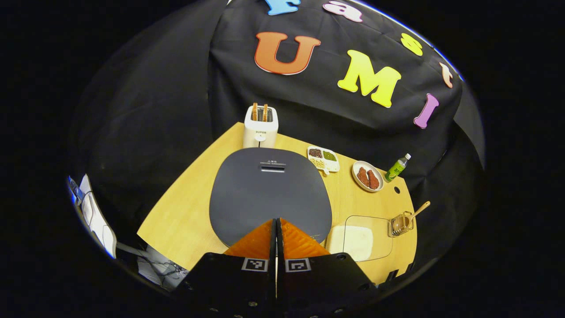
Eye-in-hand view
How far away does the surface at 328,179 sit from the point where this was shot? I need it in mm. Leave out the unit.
510

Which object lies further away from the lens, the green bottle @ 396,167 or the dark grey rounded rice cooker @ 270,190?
green bottle

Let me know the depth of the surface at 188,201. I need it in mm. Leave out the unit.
331

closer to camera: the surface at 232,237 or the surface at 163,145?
surface at 232,237

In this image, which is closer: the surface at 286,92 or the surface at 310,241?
surface at 310,241

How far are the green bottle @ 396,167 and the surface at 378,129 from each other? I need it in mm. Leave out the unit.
270

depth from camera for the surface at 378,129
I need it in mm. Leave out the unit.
634

